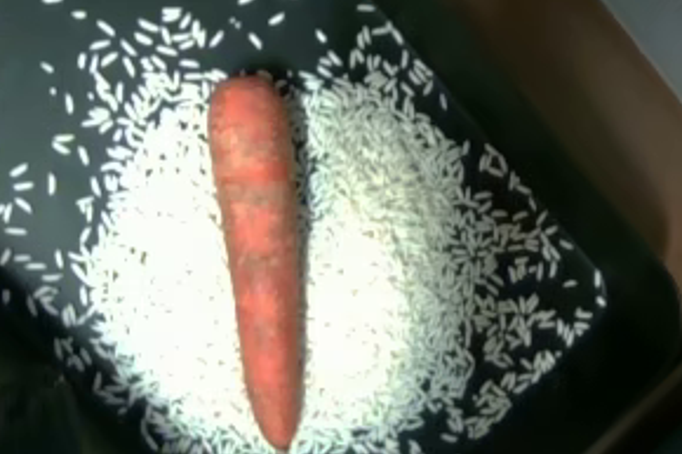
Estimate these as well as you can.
need width of the carrot
No need to be exact.

approximately 1 inch

Please tell me the depth of the carrot as seen from the camera. No need to be exact.

approximately 10 inches

Sanity check: how long is the carrot really? No need to be exact.

approximately 5 inches

